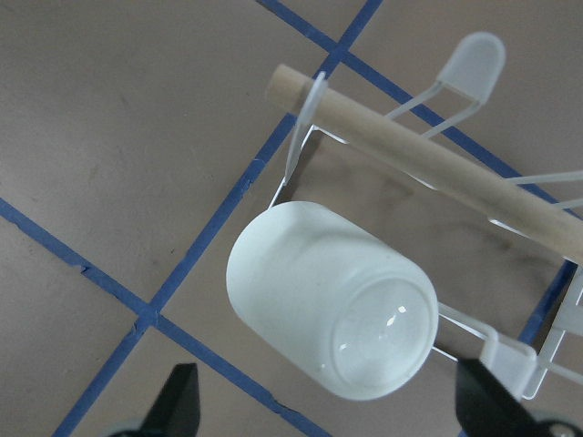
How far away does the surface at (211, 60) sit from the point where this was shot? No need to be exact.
0.31m.
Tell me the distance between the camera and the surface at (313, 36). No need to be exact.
0.32m.
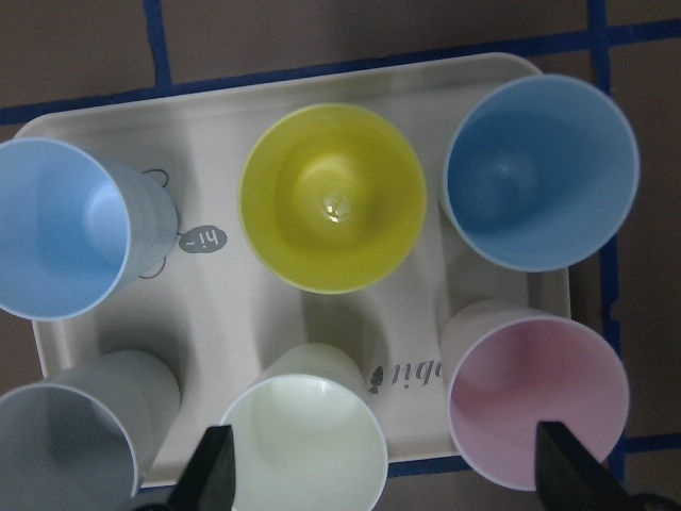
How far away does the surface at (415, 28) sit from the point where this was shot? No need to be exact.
0.26m.
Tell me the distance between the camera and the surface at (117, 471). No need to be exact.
0.26m.
